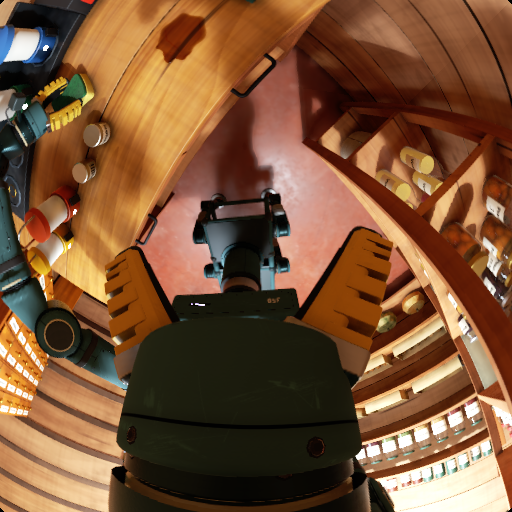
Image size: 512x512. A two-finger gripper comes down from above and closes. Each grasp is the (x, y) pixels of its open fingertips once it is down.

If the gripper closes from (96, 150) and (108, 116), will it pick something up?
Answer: Yes

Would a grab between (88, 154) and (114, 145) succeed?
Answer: No

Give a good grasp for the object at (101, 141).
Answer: [[98, 117], [103, 148]]

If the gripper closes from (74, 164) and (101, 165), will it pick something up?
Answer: Yes

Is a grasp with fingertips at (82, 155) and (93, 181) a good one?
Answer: Yes

